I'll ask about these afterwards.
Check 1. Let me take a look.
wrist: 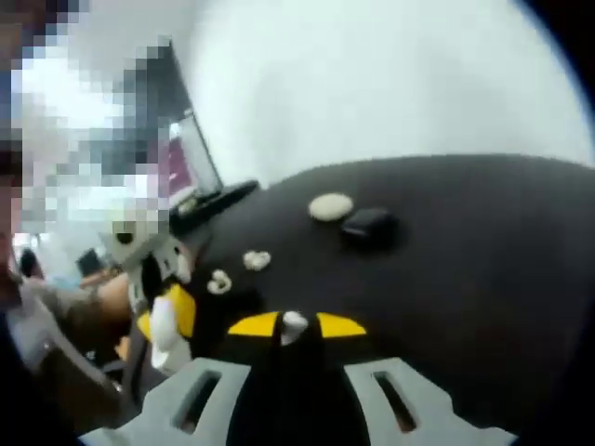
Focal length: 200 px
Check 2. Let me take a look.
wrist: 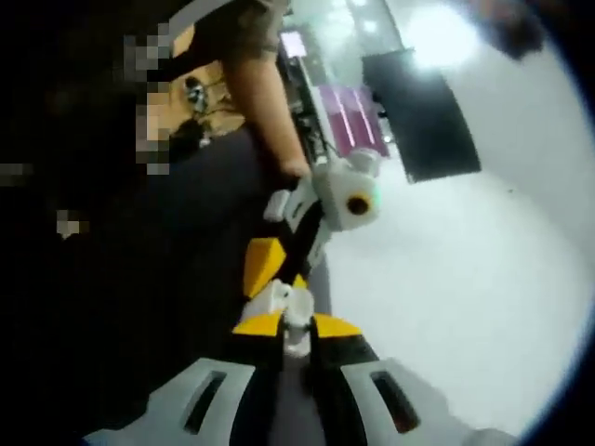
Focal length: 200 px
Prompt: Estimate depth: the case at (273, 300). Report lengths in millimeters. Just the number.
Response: 133

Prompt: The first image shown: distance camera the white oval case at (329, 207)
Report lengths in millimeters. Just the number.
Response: 250

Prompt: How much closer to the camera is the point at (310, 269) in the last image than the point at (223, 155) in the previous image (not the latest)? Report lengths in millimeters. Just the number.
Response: 1426

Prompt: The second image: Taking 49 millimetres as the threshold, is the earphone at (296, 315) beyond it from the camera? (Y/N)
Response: Y.

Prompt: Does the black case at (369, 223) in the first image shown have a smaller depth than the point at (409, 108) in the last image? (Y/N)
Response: Y.

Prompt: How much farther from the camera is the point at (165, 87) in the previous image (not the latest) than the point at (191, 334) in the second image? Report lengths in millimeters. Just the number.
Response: 368

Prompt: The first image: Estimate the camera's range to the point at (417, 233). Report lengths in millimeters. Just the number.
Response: 159

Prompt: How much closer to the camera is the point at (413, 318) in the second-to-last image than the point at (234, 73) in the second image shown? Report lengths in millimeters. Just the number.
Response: 128

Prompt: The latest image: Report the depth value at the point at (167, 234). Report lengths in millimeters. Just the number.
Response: 87

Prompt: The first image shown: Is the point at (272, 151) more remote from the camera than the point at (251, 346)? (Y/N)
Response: Y.

